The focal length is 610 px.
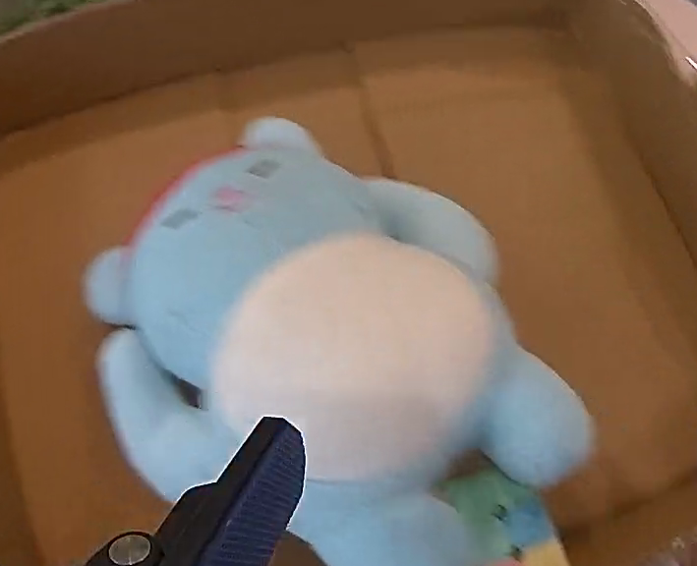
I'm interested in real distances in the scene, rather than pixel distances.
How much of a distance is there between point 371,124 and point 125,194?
137 mm

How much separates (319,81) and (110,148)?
124mm

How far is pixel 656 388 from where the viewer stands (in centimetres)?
26.3

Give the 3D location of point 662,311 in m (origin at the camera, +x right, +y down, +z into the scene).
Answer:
(0.158, 0.016, 0.280)

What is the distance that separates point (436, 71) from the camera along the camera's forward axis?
33.8cm

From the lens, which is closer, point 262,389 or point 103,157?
point 262,389

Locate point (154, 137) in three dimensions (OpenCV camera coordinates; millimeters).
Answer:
(-109, -77, 318)

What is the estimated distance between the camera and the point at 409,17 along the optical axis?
342mm

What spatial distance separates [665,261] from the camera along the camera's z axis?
0.959 feet

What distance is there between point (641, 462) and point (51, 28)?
373 mm

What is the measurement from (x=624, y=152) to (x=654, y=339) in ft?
0.38

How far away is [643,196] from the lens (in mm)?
309

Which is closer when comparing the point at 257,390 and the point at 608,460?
the point at 257,390

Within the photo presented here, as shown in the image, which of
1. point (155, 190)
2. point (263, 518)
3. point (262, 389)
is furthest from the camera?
point (155, 190)

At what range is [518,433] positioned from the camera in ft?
0.59

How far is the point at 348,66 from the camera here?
34.0 centimetres

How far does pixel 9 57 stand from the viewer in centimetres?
28.5

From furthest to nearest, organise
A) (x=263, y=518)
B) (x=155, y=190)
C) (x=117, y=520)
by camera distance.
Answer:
(x=155, y=190), (x=117, y=520), (x=263, y=518)

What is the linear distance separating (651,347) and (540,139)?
132 millimetres

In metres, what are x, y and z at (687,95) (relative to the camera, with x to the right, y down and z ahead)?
(0.176, -0.101, 0.275)

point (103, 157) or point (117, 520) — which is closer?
point (117, 520)

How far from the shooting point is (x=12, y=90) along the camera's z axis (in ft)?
0.99

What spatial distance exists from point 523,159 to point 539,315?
0.298 ft
